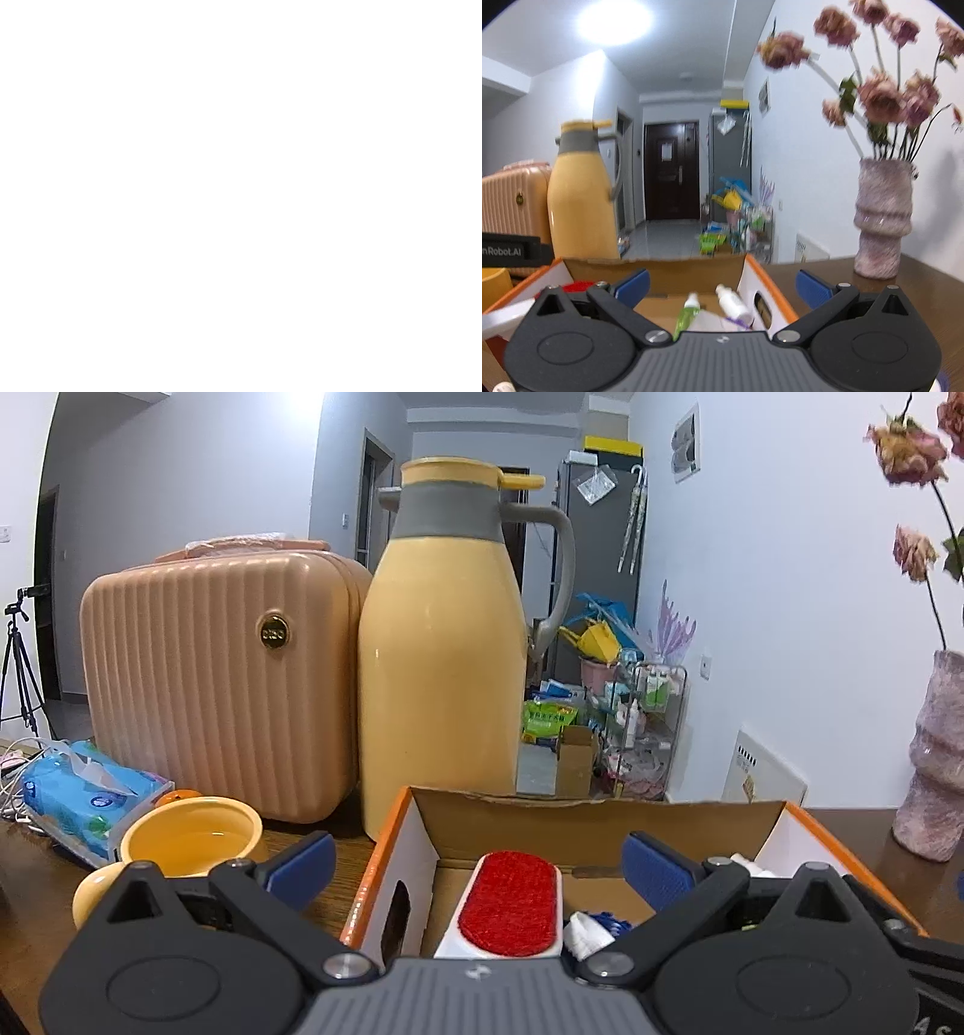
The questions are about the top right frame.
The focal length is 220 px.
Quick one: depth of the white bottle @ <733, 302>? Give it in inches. 11.4 in
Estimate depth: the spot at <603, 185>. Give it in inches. 14.2 in
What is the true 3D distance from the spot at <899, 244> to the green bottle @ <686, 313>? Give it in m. 0.431 m
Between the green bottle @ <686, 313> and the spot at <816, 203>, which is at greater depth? the spot at <816, 203>
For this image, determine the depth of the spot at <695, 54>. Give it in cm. 257.3 cm
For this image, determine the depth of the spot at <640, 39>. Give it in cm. 198.5 cm
